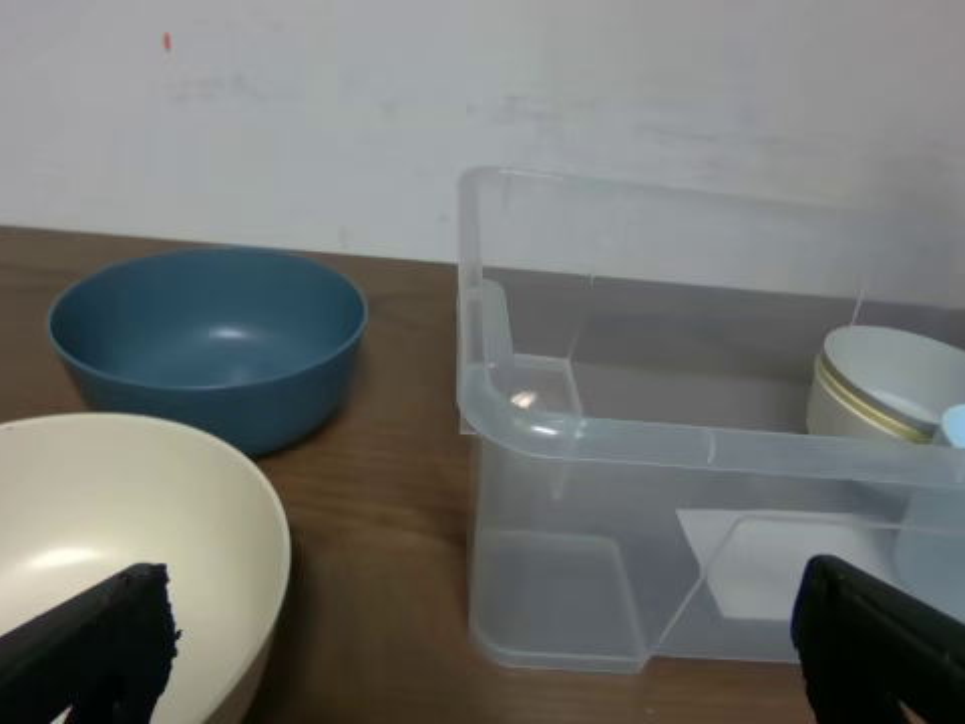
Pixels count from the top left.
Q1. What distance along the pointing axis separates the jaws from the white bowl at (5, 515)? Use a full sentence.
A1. Along the gripper's pointing direction, the white bowl at (5, 515) lies ahead of the fingertips by 5.7 inches.

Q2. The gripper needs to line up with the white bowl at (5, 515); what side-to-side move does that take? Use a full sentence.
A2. Measured sideways from the fingers, the position of the white bowl at (5, 515) is 7.7 inches left.

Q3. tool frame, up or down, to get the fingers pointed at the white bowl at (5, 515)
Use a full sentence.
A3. To aim directly at the white bowl at (5, 515), the end effector must shift, in its own frame, down.

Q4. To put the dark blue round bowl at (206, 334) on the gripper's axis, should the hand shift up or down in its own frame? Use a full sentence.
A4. In the gripper's frame, pointing straight at the dark blue round bowl at (206, 334) requires the gripper to move down.

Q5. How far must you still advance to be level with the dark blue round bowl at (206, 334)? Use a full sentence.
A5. In the pointing direction, the distance still to close between the jaws and the dark blue round bowl at (206, 334) is 12.8 inches.

